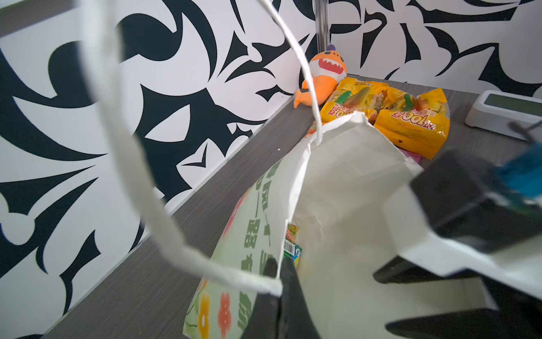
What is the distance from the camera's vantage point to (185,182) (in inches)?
19.98

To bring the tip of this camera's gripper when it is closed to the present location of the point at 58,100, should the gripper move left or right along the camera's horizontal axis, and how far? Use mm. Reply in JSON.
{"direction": "left", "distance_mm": 351}

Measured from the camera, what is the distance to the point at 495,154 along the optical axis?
37.5cm

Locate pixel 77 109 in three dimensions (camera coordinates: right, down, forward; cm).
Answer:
(-34.1, -8.4, 32.2)

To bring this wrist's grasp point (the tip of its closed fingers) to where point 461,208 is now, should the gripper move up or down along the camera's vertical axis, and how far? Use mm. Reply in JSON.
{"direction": "up", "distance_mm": 32}

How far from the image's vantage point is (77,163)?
1.128 feet

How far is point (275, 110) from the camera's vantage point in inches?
26.51

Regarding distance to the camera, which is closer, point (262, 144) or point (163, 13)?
point (163, 13)

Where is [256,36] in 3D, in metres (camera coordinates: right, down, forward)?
(-0.058, -0.328, 0.527)

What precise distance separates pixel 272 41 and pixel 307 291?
60.1 cm

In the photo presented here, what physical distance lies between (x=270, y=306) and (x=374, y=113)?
0.479 m

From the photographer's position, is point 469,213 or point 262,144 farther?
point 262,144

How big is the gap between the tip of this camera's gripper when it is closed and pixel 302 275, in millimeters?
251

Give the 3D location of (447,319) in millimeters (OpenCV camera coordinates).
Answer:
(111, 96, 124)

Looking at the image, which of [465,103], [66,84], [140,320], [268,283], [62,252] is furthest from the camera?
[465,103]

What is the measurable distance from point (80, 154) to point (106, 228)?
16.4 cm

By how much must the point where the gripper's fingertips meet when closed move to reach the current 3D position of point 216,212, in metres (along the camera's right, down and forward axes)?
(-0.144, 0.060, 0.355)

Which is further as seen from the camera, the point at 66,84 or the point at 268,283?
the point at 66,84

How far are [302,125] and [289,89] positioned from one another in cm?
19.4

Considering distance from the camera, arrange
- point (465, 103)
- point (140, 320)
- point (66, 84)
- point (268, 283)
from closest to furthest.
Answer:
point (268, 283)
point (66, 84)
point (140, 320)
point (465, 103)

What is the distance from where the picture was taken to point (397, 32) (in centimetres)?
56.7

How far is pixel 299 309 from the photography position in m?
0.065

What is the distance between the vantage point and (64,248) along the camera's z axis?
368 mm

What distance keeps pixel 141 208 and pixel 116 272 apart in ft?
0.426

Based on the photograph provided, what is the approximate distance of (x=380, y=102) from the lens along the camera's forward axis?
471 millimetres

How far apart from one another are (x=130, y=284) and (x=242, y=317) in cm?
42.8

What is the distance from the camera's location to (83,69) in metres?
0.312
